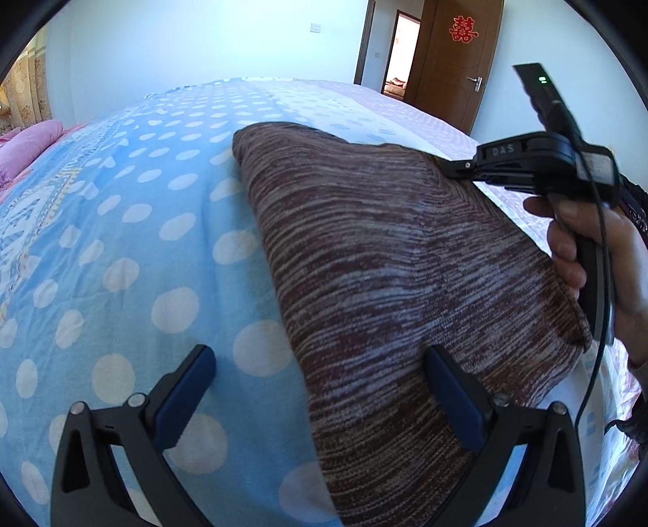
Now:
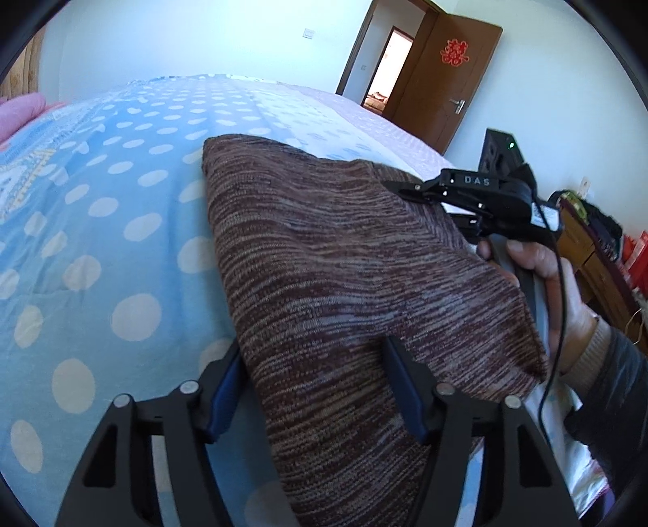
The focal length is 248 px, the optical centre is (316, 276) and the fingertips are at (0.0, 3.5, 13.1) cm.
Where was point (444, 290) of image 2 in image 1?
[480, 260]
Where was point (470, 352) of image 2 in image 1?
[510, 324]
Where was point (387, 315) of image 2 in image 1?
[426, 288]
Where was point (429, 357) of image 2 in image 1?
[470, 330]
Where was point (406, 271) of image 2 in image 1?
[443, 243]
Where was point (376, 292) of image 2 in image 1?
[414, 265]
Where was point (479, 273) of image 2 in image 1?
[514, 243]
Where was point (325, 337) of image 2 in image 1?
[375, 310]
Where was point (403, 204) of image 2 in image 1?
[436, 180]
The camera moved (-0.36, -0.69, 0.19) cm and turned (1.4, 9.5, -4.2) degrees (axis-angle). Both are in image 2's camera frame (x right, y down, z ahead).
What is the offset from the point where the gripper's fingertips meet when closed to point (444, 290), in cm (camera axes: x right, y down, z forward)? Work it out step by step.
Match in image 1: (480, 260)
Lens distortion: too large to triangulate
Depth ≈ 14.4 cm
Right of the camera ≈ 8.2 cm
Down from the camera ≈ 0.9 cm
Offset = (right, down, depth) - fingertips = (8.2, 0.9, 14.4) - (0.0, 3.5, 13.1) = (8.2, -2.6, 1.3) cm
Would closing now pinch that exact spot? no
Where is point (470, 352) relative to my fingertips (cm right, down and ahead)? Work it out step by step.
Match in image 1: (510, 324)
Lens distortion: too large to triangulate
Depth ≈ 12.3 cm
Right of the camera ≈ 9.2 cm
Down from the camera ≈ 4.6 cm
Offset = (right, down, depth) - fingertips = (9.2, 4.6, 12.3) - (0.0, 3.5, 13.1) = (9.2, 1.1, -0.8) cm
Would closing now pinch that exact spot? no
